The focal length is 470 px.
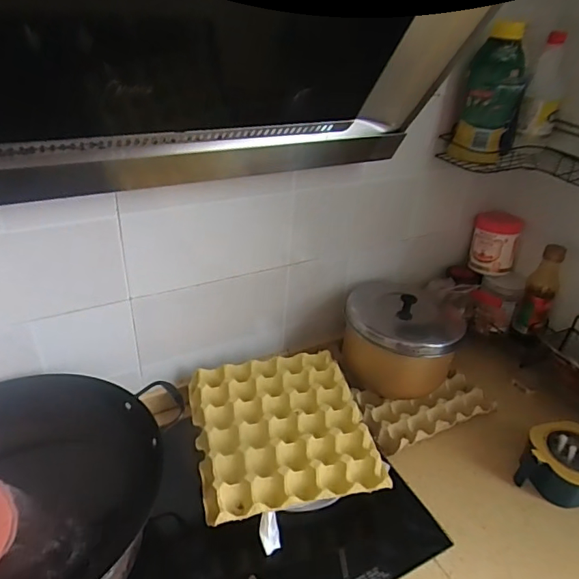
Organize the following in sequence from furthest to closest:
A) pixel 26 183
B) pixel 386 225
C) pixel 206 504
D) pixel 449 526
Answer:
pixel 386 225 → pixel 26 183 → pixel 449 526 → pixel 206 504

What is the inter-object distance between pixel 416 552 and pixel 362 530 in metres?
0.091

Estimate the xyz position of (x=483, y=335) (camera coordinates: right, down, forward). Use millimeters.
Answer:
(461, 109, 1123)

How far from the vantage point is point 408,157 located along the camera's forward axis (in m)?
0.937

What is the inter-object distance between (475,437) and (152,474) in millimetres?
626

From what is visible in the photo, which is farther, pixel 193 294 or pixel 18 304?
pixel 193 294

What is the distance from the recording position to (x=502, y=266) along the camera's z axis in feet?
3.545

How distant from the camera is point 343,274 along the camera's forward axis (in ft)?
3.391

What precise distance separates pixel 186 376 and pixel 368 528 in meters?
0.439

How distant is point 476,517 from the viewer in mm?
812

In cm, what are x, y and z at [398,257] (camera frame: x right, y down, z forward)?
(24.6, -7.2, 107.0)

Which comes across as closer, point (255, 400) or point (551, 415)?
point (255, 400)

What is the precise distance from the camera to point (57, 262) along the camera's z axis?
713 millimetres

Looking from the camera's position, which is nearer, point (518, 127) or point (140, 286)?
point (140, 286)

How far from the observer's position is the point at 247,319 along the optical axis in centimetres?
97.8

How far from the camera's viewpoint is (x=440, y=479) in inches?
34.22

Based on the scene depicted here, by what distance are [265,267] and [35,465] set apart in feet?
1.641

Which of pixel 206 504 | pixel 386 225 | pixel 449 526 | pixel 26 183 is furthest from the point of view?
pixel 386 225

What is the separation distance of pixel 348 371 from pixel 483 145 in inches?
20.35

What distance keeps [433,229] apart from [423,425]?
43.6cm

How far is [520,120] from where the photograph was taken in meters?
0.936

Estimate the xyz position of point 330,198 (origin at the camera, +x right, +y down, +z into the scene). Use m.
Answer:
(0.080, -0.176, 0.913)

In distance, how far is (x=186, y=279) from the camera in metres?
0.843
